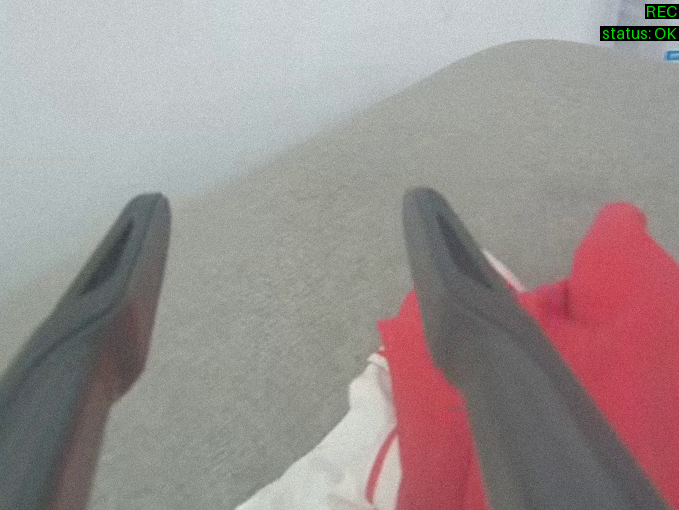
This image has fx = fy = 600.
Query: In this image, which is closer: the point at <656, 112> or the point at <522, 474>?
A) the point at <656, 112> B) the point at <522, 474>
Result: B) the point at <522, 474>
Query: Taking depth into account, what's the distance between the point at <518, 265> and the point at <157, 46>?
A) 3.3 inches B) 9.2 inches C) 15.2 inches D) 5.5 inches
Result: C) 15.2 inches
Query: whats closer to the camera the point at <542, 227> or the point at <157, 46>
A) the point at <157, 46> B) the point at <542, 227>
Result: B) the point at <542, 227>
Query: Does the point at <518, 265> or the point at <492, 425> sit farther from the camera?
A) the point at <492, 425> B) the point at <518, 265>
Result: B) the point at <518, 265>
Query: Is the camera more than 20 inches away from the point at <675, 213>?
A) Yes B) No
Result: B) No
